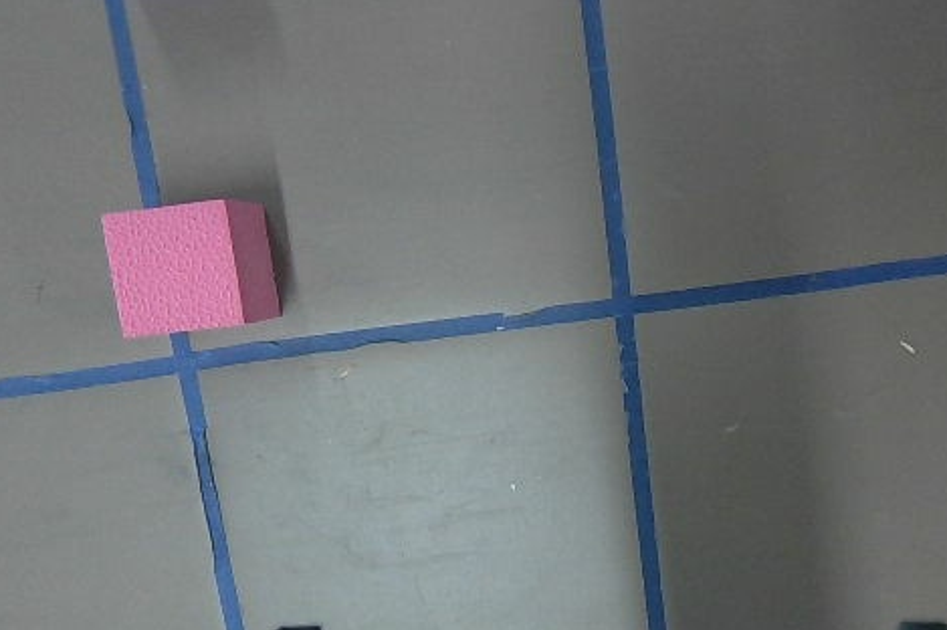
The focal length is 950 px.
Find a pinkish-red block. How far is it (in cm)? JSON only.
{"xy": [190, 265], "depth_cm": 44.3}
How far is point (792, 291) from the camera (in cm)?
49.9
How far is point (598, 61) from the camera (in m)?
0.480
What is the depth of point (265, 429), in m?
0.520
